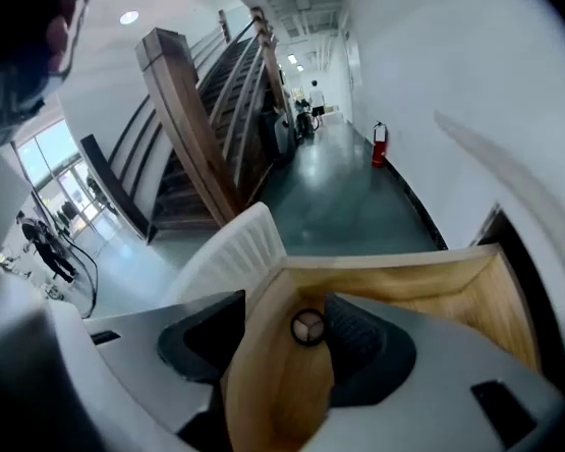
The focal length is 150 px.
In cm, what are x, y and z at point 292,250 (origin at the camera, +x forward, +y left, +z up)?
(103.5, -6.9, -17.0)

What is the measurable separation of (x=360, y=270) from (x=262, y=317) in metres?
0.12

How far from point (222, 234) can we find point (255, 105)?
193.7cm

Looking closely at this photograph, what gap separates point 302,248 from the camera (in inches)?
40.43

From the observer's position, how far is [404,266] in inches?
5.11

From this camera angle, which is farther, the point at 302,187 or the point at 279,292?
the point at 302,187

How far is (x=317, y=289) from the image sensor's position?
7.75 inches

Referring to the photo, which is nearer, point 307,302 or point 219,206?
point 307,302

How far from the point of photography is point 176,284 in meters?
0.09

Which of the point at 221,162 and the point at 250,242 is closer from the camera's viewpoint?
the point at 250,242

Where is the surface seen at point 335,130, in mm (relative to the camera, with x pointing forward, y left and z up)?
(2840, -1137, 2032)

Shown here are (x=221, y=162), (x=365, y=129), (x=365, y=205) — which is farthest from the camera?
(x=365, y=129)

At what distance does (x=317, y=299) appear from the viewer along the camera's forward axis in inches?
8.72

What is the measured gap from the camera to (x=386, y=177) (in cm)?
128.8

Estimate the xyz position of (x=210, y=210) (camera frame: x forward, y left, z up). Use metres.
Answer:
(0.864, 0.433, 0.092)

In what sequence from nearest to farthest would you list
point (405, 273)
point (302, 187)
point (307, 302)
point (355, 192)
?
1. point (405, 273)
2. point (307, 302)
3. point (355, 192)
4. point (302, 187)

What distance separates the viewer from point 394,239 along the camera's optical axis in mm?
860

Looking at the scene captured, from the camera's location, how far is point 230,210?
847 mm

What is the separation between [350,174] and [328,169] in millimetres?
290

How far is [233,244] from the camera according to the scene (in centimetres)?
12.4

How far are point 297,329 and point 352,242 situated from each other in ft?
2.88

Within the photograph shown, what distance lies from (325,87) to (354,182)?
144.37 inches

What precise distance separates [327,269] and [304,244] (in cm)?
89.6
